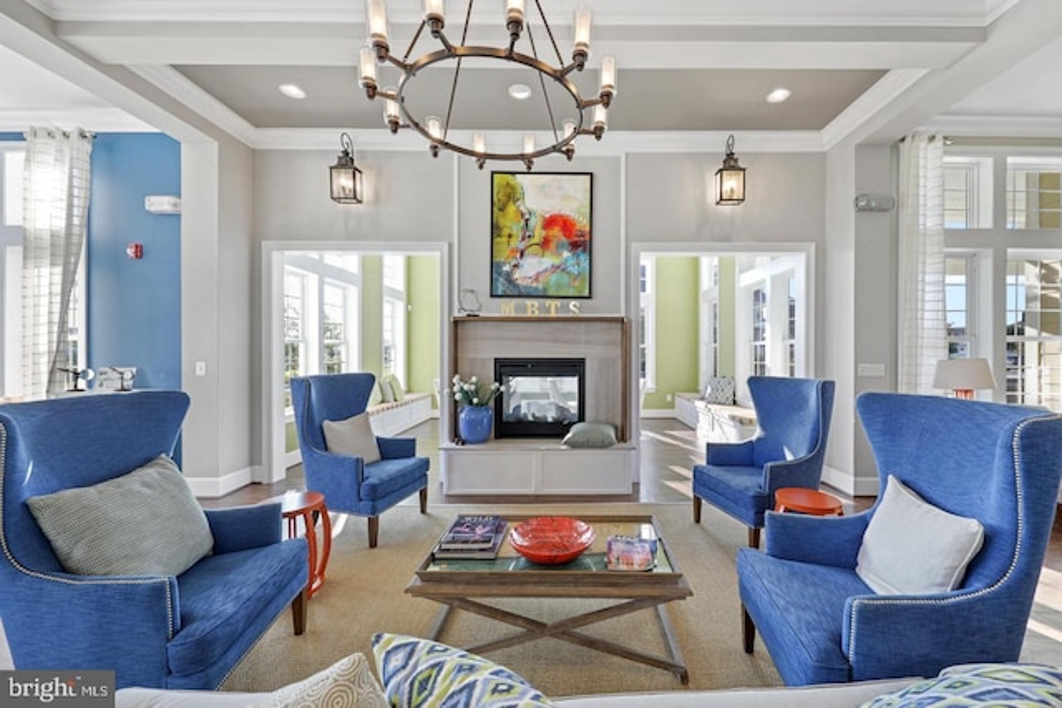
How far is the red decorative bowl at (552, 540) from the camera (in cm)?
213.3
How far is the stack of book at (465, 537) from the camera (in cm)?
218.2
